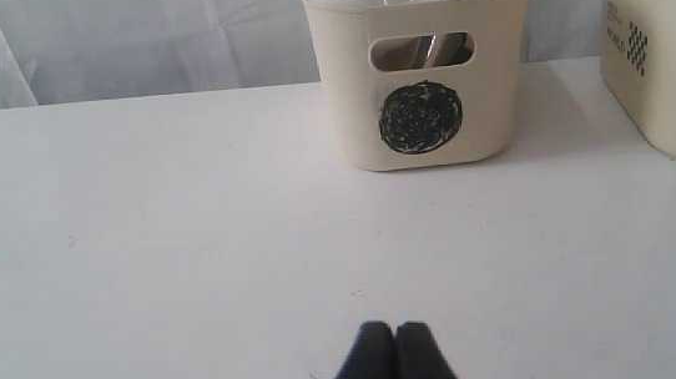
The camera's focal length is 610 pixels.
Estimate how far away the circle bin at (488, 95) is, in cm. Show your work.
Real span ~ 17.9 cm
Edges: (317, 63), (521, 39)
Span in the image = sqrt((521 - 317)**2 + (63 - 39)**2) = 205 px
Distance = focal length * real span / span in the image = 610 * 17.9 / 205 = 53.3 cm
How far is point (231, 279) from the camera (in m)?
0.454
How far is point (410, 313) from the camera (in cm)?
38.1
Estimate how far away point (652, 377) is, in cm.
34.8
